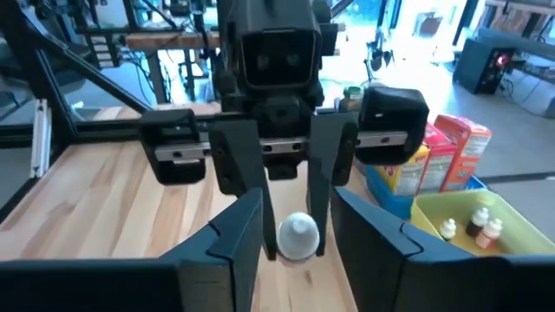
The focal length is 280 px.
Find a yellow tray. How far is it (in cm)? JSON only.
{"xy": [436, 207], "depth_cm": 39.5}
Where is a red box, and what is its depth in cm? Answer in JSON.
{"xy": [442, 146], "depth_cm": 38.4}
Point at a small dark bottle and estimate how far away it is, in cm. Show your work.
Pixel: (479, 220)
Edge pixels: (467, 234), (487, 209)
Span in pixels = √((487 - 467)² + (234 - 209)²) = 32 px
True span ≈ 4.7 cm
Distance from the camera = focal length × true span / span in pixels = 280 × 4.7 / 32 = 41.1 cm
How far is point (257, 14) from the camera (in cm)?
15.7
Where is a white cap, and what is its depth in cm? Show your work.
Pixel: (297, 229)
Edge pixels: (298, 212), (298, 260)
Span in pixels = 260 - 212 = 48 px
True span ≈ 2.0 cm
Distance from the camera = focal length × true span / span in pixels = 280 × 2.0 / 48 = 11.7 cm
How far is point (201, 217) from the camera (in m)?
0.44
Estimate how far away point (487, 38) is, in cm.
279.8
